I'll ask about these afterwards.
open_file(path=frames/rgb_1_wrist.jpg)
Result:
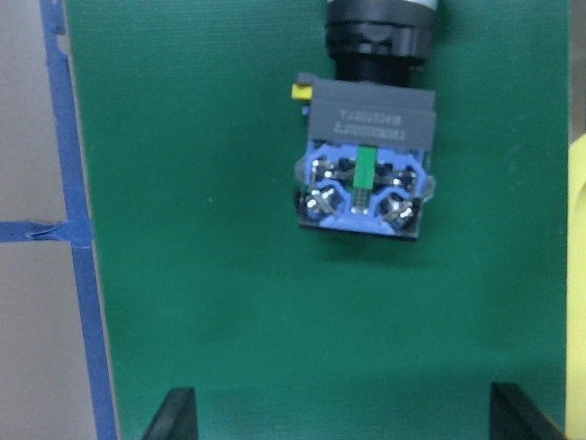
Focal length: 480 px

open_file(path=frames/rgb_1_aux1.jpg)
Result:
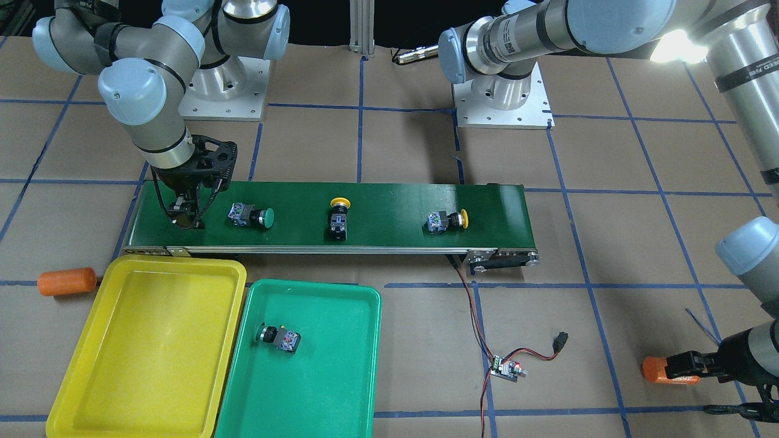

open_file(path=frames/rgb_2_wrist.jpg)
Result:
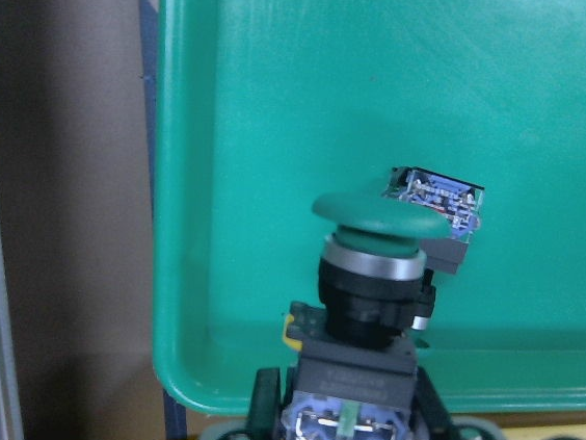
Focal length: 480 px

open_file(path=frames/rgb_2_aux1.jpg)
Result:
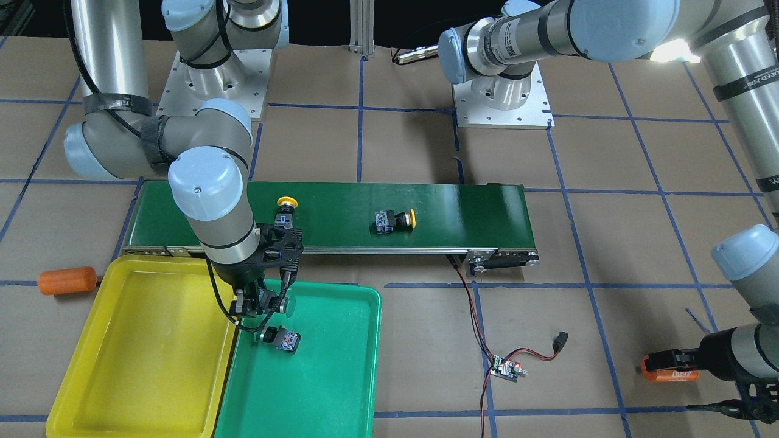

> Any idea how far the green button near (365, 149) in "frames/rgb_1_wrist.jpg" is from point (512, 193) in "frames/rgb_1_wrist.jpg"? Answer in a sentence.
It comes to 5.6cm.
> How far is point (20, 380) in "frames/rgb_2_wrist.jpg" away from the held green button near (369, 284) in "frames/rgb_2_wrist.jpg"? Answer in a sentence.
I get 18.0cm.
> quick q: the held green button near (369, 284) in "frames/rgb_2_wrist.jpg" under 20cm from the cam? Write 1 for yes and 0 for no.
1
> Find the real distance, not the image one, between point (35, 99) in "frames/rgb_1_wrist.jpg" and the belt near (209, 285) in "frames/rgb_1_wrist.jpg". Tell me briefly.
Looks like 13.4cm.
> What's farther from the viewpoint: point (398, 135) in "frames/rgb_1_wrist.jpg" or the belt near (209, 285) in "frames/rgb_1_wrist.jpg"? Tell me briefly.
Probably the belt near (209, 285) in "frames/rgb_1_wrist.jpg".
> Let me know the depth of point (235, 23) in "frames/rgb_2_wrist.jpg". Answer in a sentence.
Its depth is about 20.9cm.
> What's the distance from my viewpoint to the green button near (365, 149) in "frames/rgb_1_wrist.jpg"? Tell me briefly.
About 12.3cm.
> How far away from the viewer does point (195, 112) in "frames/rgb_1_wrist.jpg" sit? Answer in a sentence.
That's 14.8cm.
